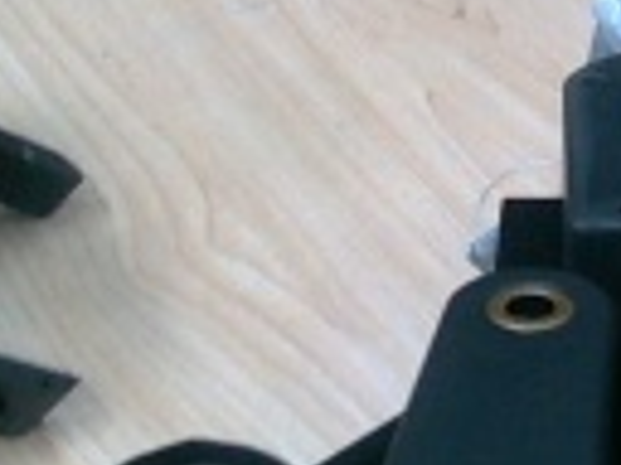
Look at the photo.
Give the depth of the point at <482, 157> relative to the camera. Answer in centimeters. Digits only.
40.5
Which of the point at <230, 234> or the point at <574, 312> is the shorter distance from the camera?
point at <574, 312>
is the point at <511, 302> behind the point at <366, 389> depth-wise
no
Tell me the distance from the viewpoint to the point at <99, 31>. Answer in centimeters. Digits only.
47.2
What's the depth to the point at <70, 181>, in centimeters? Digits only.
38.8
